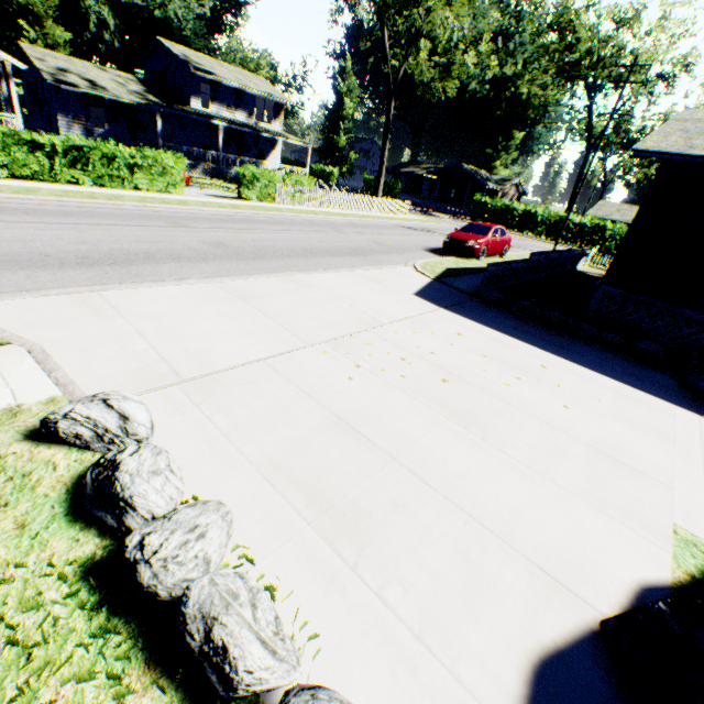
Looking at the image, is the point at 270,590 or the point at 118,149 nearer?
the point at 270,590

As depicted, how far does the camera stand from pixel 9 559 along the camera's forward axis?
2377 millimetres

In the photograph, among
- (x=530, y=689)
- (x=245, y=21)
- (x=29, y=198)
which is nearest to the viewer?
(x=530, y=689)

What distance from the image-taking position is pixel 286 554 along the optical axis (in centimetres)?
274

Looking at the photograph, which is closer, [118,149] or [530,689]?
[530,689]

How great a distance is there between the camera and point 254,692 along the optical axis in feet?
6.19

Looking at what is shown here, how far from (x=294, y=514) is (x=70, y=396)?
2737mm

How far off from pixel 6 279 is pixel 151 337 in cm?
326

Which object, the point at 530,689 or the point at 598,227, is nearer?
the point at 530,689

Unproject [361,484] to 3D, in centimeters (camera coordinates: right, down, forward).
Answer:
(9, 132, 350)

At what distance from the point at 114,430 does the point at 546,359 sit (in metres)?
7.56

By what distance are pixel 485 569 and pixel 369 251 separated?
12853 mm

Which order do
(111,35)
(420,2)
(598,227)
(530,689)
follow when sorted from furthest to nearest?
(111,35) → (598,227) → (420,2) → (530,689)

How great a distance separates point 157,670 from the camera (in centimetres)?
202

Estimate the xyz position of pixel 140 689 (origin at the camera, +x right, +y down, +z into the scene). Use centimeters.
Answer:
(-117, 186, 194)

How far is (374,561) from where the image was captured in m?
2.82

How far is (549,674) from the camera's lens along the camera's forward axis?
235cm

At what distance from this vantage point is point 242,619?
201cm

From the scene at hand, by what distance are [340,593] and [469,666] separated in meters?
0.94

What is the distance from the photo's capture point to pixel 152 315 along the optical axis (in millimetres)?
5789

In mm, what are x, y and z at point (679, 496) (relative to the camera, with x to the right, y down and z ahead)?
(3937, 1740, 4234)

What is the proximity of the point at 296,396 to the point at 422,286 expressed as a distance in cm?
720

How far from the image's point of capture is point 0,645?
1995mm
